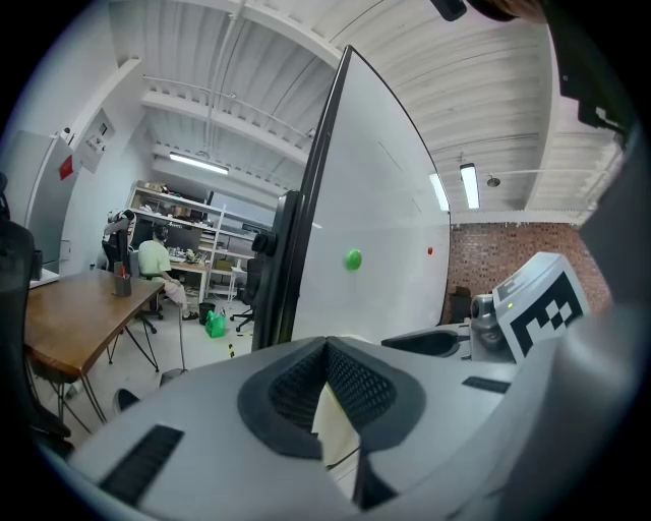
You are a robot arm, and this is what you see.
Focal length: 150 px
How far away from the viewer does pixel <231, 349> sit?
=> 1.63 meters
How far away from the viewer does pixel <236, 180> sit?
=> 3.70 meters
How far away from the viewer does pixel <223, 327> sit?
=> 1.81 meters
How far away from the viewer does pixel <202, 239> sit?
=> 2.98 meters
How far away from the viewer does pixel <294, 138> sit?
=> 2.32 meters
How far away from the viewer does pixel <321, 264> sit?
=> 0.22 meters
